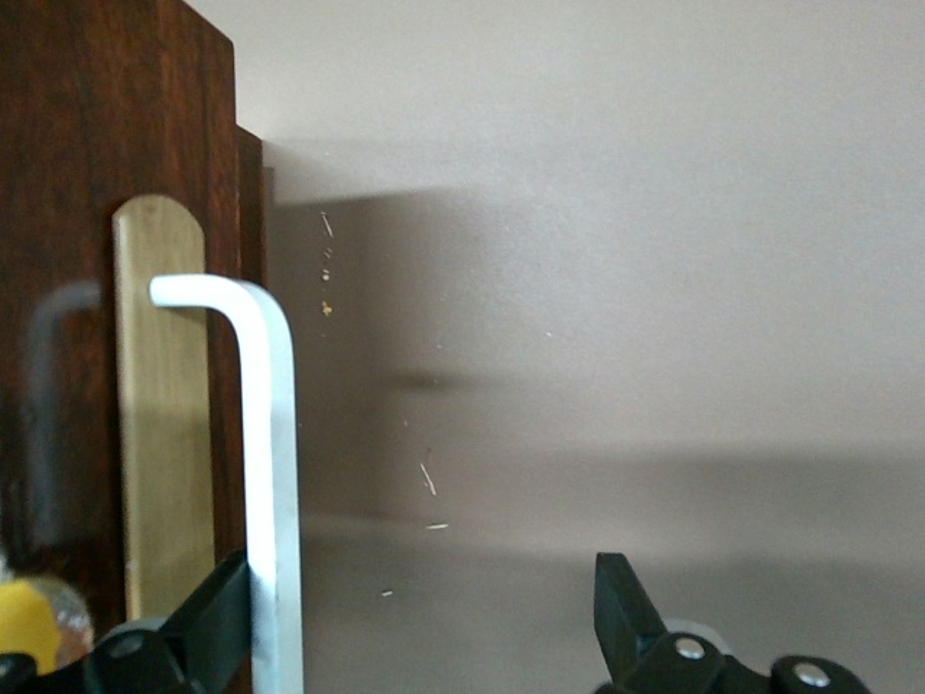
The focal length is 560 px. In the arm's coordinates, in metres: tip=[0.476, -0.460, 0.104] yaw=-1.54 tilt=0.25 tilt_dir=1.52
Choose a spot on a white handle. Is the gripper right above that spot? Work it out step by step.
White handle: pixel (269, 477)
Going straight down, the gripper lands at: (503, 465)
Gap right in the picture ~ -0.029 m
Gap up in the picture ~ 0.035 m, after correcting for the viewing angle (in raw pixels, the point is below the landing spot)
Picture right, in the arm's axes = (cos(yaw), sin(yaw)) = (cos(-1.54), sin(-1.54)) = (0.031, -1.000)
Picture up, in the arm's axes = (-sin(yaw), cos(yaw)) = (1.000, 0.031)
Move = gap right * picture right + gap up * picture up = -0.029 * (0.031, -1.000) + 0.035 * (1.000, 0.031) = (0.034, 0.030) m
New position = tip + move = (0.476, -0.460) + (0.034, 0.030) = (0.510, -0.430) m
Length of the move = sqrt(0.034**2 + 0.030**2) = 0.045 m
Lined up (within 0.02 m)? 0.045 >= 0.02, so no
